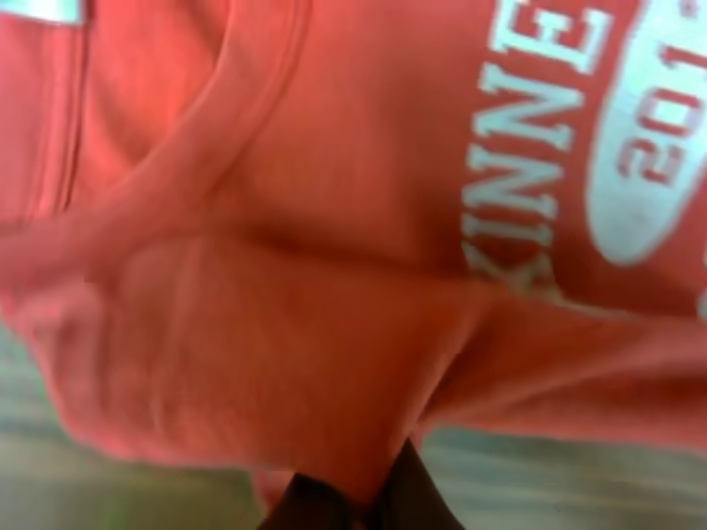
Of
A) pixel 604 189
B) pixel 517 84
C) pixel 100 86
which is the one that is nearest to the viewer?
pixel 100 86

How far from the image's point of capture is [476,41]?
0.164 meters

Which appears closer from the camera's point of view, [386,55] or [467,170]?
[386,55]

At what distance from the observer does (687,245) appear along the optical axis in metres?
0.212

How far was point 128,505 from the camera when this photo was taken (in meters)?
0.240

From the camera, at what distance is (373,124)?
170 mm

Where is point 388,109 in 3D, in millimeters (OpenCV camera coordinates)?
(12, -55, 169)

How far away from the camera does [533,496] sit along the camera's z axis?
0.301 metres

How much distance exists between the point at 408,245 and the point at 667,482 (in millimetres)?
288

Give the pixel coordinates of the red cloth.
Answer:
(336, 295)

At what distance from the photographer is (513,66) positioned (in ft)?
0.558

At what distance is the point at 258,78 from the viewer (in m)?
0.158

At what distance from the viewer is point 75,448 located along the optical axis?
0.216 m

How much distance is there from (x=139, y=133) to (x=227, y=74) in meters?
0.035

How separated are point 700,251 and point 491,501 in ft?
0.623

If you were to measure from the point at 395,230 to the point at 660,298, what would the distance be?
0.135 m

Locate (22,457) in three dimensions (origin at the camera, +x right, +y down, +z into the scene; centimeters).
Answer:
(-14.6, 8.5, 21.3)

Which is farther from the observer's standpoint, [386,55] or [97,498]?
[97,498]
